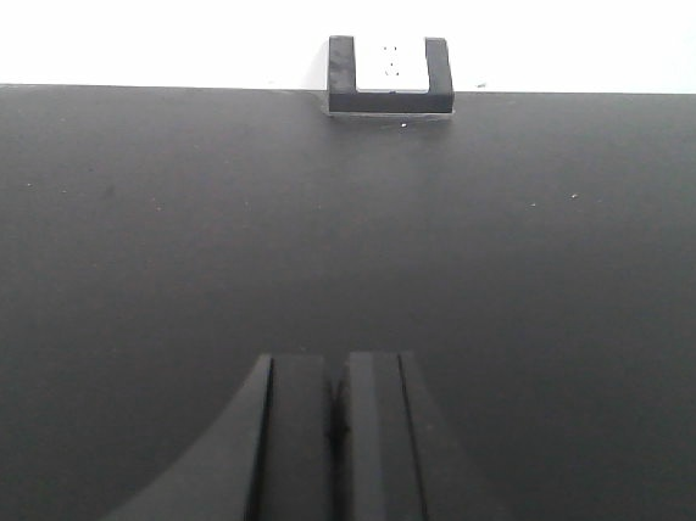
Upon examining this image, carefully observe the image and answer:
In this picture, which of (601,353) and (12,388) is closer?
(12,388)

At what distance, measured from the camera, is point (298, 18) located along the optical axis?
728mm

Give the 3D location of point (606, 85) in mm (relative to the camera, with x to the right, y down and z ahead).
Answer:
(341, -232, 799)

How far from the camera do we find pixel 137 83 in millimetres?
756

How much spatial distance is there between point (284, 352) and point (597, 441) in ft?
0.555

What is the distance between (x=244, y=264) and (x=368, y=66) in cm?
38.4

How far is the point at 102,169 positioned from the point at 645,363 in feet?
1.512

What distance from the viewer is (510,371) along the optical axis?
34.1cm

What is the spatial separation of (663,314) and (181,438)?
303 mm

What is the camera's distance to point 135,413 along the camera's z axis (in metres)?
0.305

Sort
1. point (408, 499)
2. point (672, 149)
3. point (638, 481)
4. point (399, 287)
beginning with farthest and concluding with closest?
1. point (672, 149)
2. point (399, 287)
3. point (638, 481)
4. point (408, 499)

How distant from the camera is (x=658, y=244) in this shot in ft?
1.530

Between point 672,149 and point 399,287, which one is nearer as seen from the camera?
point 399,287

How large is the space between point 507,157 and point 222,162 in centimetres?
28.3

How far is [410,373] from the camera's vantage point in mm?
108

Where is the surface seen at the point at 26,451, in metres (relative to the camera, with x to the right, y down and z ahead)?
(-0.151, 0.089, 0.283)

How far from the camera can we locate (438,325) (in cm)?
37.3

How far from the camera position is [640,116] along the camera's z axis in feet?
2.379

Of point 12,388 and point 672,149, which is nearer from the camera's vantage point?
point 12,388

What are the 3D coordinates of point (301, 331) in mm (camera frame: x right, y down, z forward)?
(-28, 43, 364)

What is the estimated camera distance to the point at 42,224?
458mm

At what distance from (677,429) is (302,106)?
53.6 cm

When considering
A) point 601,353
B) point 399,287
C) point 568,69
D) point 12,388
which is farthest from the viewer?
point 568,69
